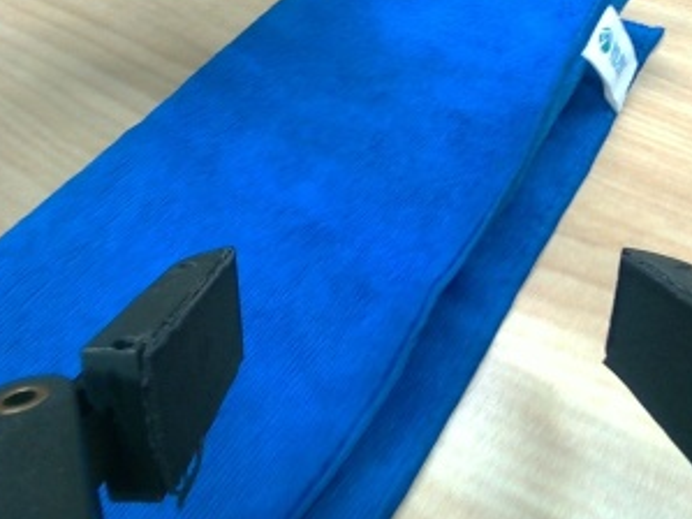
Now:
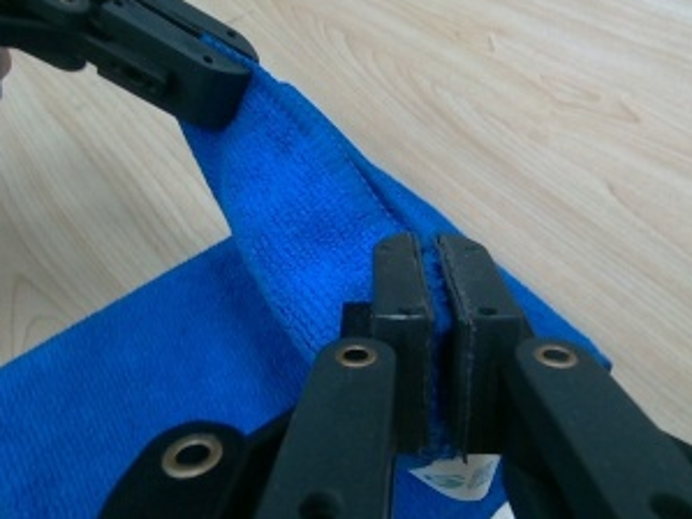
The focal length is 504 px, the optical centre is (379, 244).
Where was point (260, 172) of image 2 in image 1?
moved
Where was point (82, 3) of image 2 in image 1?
out of view
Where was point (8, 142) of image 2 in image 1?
out of view
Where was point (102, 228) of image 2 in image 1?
out of view
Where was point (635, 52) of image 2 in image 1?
out of view
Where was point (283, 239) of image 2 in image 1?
moved
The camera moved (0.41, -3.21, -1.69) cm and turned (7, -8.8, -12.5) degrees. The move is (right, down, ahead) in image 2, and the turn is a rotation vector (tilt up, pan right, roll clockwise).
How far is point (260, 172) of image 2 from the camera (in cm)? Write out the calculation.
In image 1: it moved, so can't triangulate
Depth ≈ 14.3 cm
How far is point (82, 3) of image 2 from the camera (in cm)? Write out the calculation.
In image 1: out of view, so can't triangulate
Depth ≈ 12.9 cm
